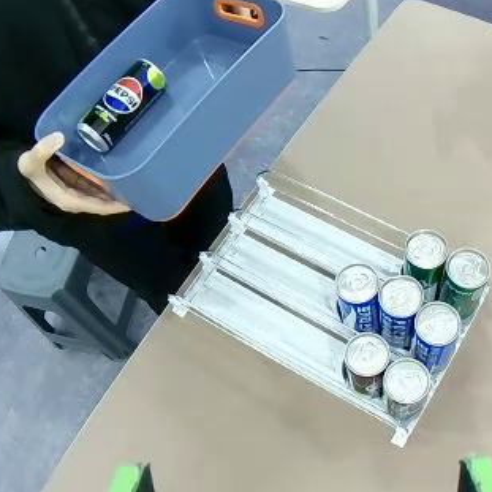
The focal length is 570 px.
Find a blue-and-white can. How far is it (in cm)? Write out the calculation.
Position in the image: (356, 280)
Edges: (338, 300), (377, 298)
Size in pixels = sqrt((377 - 338)^2 + (300 - 298)^2) = 39 px
True size: about 4.5 cm
Depth = focal length * true size / size in pixels = 570 * 4.5 / 39 = 65.8 cm
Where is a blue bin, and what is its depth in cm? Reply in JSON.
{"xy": [253, 64], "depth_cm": 57.2}
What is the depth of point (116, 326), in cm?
166.8
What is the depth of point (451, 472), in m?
0.687
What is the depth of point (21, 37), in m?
0.572
